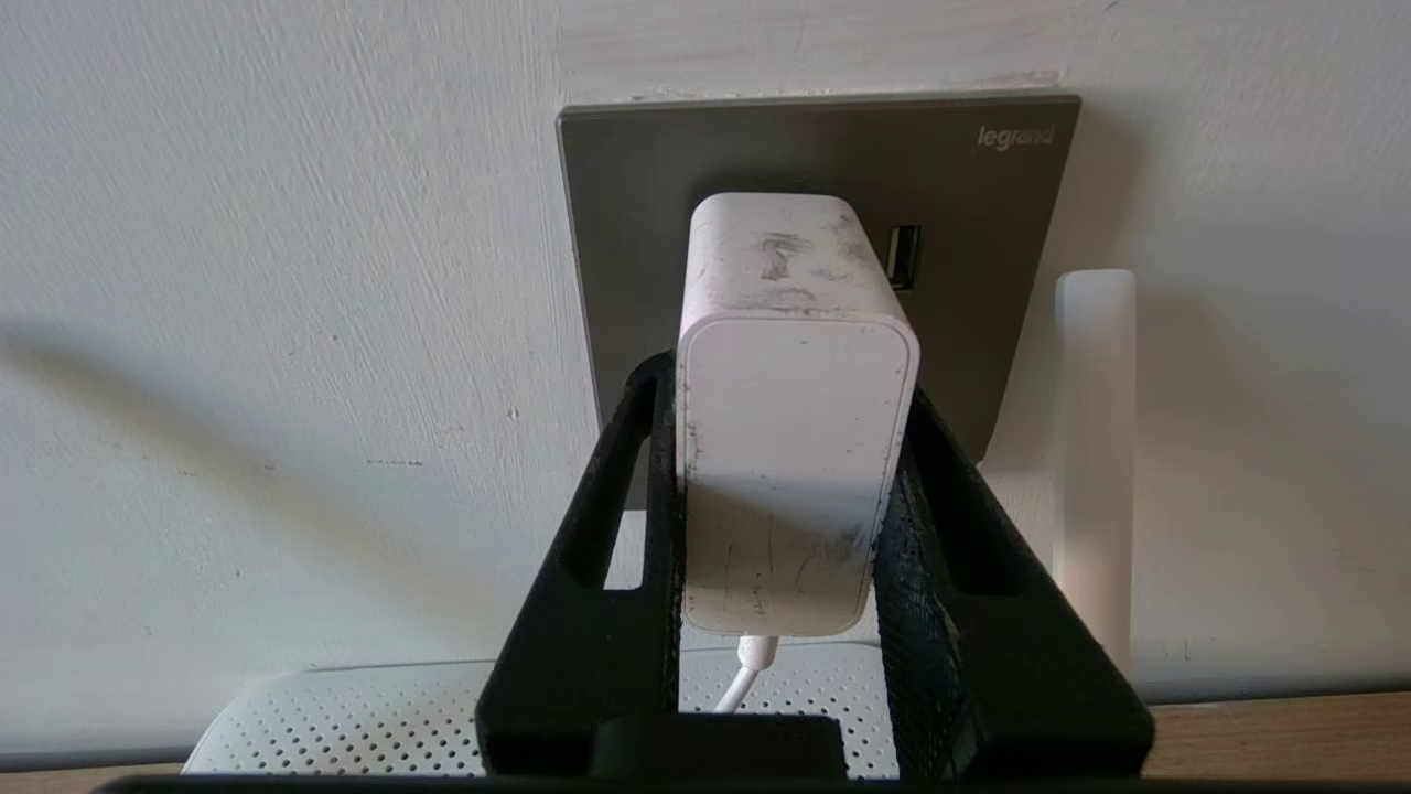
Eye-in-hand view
The white adapter seen at (797, 429) is roughly 1.2 inches across.
Comparing how far the dark grey wall socket seen at (661, 199) and the white adapter seen at (797, 429) are from the camera, the nearer is the white adapter.
The actual length of the white adapter seen at (797, 429) is close to 2.9 inches.
The depth at the white router seen at (331, 717) is 8.2 inches.
